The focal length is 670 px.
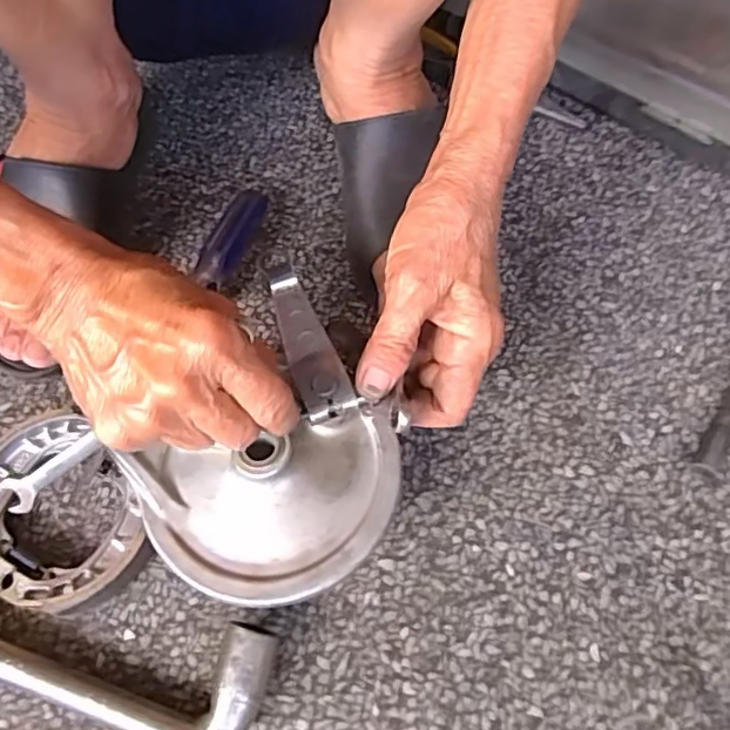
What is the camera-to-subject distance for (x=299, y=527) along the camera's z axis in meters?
0.323

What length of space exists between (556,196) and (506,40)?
0.606ft

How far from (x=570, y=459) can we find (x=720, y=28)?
326mm

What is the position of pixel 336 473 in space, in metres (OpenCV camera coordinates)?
(-0.016, 0.053, 0.336)

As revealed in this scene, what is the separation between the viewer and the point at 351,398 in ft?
1.095

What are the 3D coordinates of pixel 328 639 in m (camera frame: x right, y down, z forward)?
(-0.021, 0.138, 0.350)

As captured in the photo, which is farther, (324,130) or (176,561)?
(324,130)

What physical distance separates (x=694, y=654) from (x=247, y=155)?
0.414 metres

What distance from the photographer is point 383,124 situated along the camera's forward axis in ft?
1.329

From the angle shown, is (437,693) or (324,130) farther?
(324,130)

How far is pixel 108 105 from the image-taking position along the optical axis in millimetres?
376

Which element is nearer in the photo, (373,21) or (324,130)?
(373,21)

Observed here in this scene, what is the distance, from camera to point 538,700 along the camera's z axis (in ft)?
1.144

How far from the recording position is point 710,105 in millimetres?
454

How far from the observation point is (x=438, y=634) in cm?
35.7

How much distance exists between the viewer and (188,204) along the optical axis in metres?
0.470

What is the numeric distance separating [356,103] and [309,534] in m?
0.257

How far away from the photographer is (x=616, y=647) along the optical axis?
1.193 feet

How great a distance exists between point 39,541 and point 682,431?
0.372 m

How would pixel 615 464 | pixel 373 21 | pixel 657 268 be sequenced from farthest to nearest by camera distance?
pixel 657 268 > pixel 615 464 > pixel 373 21

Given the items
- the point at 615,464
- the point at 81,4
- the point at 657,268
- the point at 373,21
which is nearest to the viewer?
the point at 81,4

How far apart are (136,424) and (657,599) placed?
28.2 cm

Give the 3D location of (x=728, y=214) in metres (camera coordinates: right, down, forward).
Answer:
(0.250, -0.108, 0.497)
